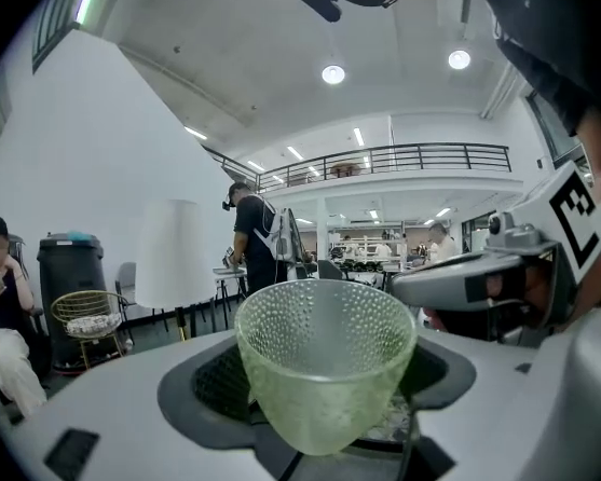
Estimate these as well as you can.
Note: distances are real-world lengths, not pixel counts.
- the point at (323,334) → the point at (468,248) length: 896 centimeters.
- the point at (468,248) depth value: 511 centimeters.
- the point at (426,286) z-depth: 10 centimeters.
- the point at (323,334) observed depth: 10 centimeters.
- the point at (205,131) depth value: 564 centimeters.
